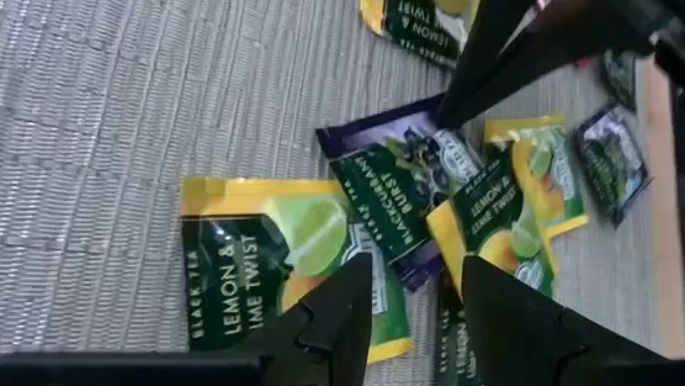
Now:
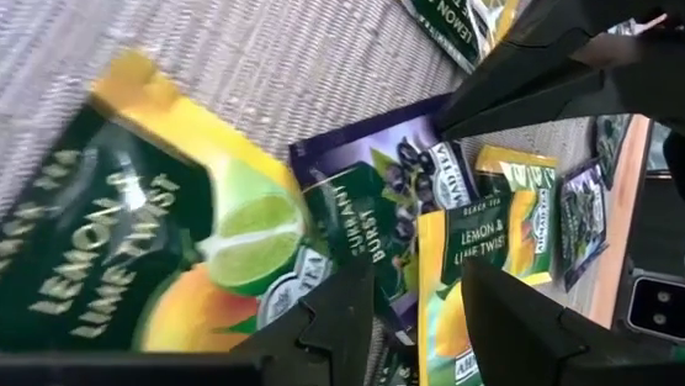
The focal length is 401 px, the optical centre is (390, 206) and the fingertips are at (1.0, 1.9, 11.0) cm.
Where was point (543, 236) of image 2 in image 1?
[569, 183]
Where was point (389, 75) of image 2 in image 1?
[388, 92]
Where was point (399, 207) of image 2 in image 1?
[414, 174]
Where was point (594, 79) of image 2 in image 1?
[542, 43]
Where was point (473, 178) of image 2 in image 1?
[478, 153]
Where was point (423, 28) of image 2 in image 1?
[405, 49]
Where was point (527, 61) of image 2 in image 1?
[494, 44]
